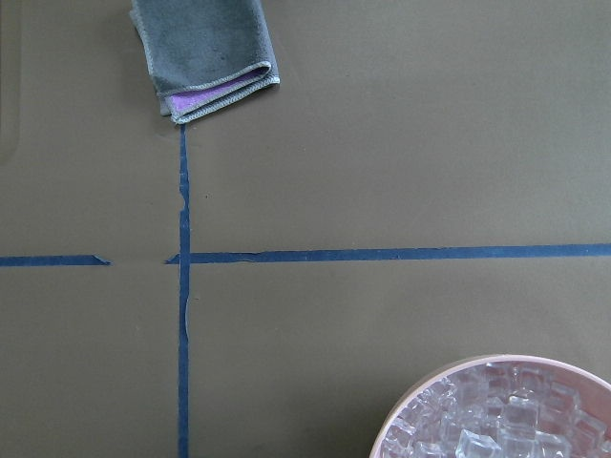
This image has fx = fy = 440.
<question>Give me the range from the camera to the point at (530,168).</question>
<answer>About 38.6 centimeters from the camera.</answer>
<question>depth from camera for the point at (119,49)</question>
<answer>43.8 centimeters, roughly.</answer>
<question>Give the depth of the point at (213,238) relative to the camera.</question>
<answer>Depth: 41.5 centimeters.</answer>
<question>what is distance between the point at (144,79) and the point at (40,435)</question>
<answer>35.9 centimeters or so.</answer>
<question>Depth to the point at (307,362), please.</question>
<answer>About 39.7 centimeters.</answer>
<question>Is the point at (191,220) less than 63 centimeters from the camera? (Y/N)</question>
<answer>Y</answer>
